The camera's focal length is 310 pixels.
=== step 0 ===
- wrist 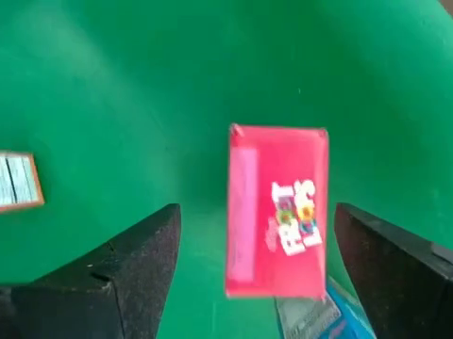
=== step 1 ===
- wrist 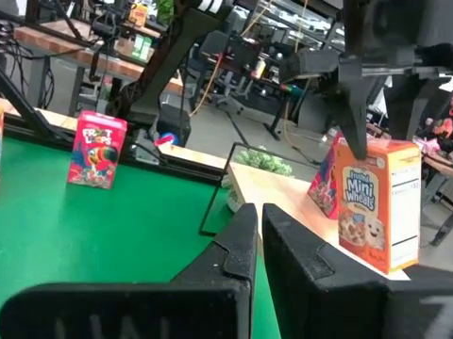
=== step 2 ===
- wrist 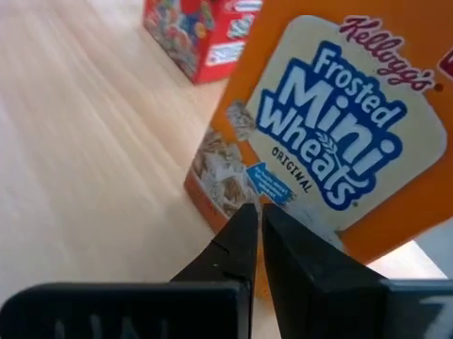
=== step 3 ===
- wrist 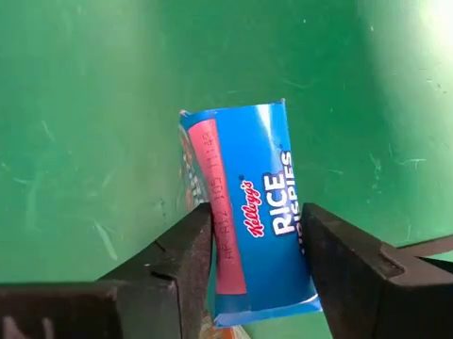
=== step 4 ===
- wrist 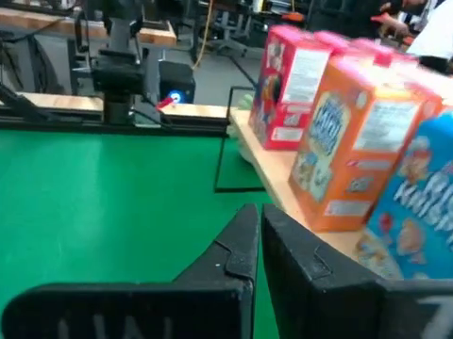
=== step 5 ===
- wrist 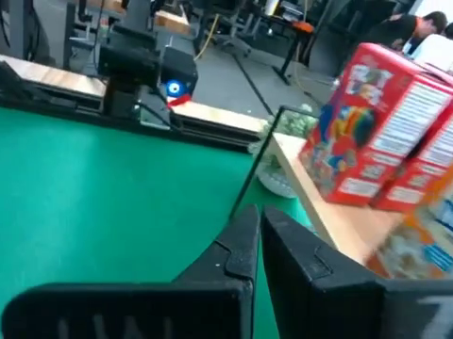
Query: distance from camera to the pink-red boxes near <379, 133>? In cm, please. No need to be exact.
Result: 22 cm.
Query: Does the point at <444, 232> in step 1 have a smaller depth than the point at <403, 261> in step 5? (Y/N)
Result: N.
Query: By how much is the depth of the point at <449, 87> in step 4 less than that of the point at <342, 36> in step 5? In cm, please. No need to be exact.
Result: 441 cm.
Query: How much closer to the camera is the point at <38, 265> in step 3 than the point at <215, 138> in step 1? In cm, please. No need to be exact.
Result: 329 cm.
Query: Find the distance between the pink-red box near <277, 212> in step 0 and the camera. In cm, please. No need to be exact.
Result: 12 cm.
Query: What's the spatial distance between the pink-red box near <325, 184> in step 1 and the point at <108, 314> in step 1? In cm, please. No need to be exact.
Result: 45 cm.
